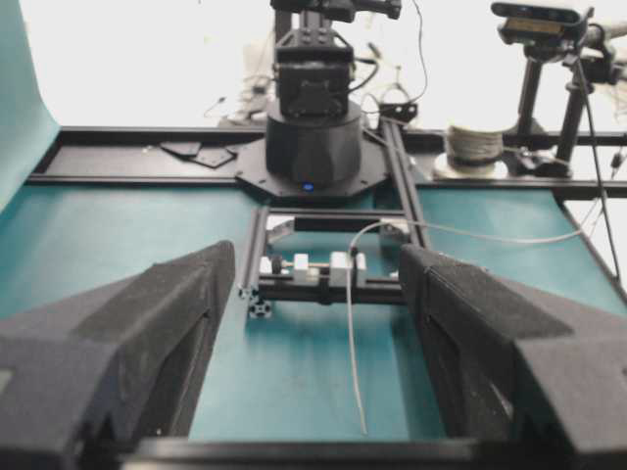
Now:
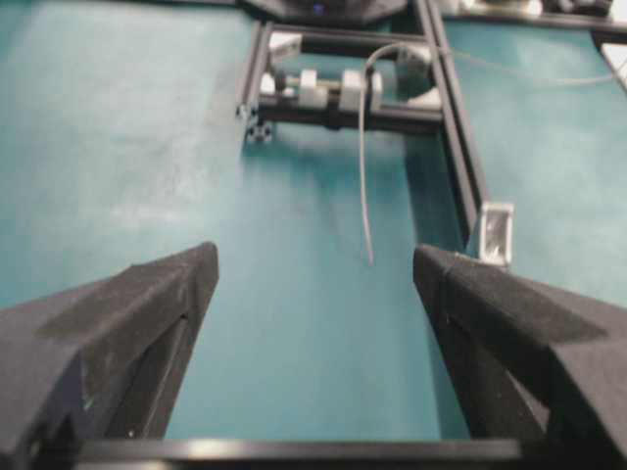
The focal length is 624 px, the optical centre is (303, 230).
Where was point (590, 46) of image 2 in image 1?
[553, 204]
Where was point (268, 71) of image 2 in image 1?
[266, 253]
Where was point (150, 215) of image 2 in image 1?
hidden
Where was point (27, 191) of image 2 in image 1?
hidden
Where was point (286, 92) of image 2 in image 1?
[282, 273]
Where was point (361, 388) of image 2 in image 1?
out of view
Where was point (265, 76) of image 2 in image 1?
[264, 259]
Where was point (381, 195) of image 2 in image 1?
[371, 364]
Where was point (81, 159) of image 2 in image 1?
hidden
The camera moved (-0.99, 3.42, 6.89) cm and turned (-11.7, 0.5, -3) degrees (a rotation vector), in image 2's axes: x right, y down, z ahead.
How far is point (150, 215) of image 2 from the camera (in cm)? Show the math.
In image 1: hidden, so can't triangulate
Estimated depth ≈ 44.7 cm
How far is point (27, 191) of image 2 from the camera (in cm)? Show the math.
In image 1: hidden, so can't triangulate
Estimated depth ≈ 45.9 cm
